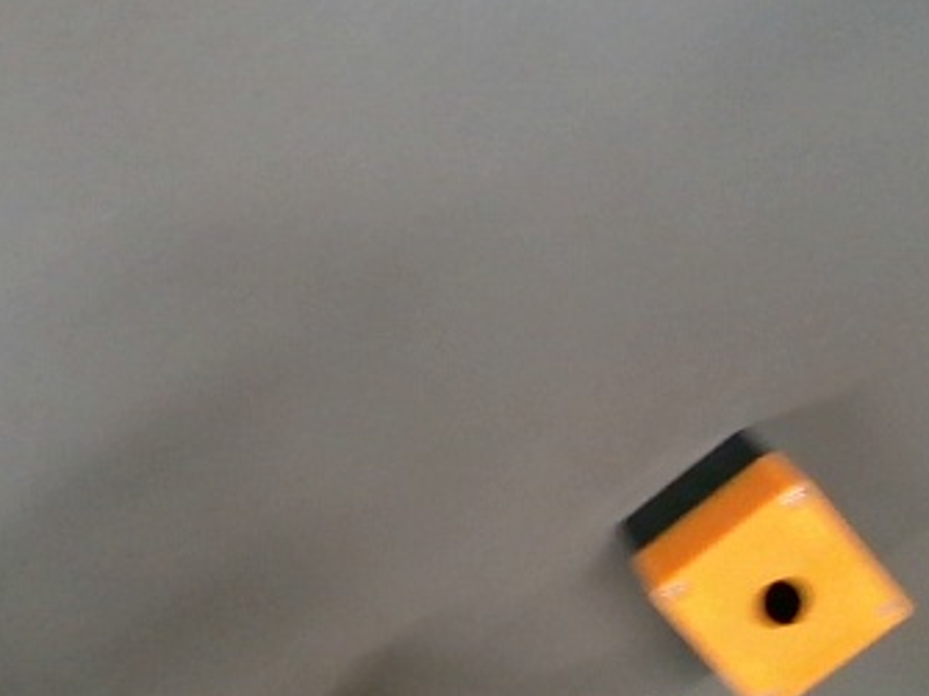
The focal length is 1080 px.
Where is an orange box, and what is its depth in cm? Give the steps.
Pixel: (752, 564)
Edge pixels: (682, 480), (837, 668)
Size in the image = sqrt((837 - 682)**2 + (668 - 480)**2) = 244 px
Real size ~ 9.6 cm
Distance = focal length * real size / size in the image = 1080 * 9.6 / 244 = 42.5 cm
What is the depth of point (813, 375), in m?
0.465
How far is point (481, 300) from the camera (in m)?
0.451
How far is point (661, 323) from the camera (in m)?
0.457
